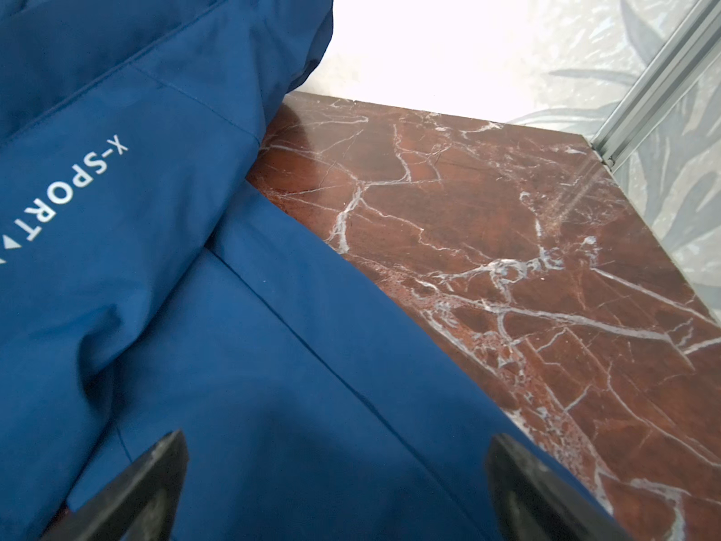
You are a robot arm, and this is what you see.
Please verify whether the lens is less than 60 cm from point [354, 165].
Yes
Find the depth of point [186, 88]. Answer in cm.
About 15.6 cm
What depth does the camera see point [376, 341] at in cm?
About 14.9 cm
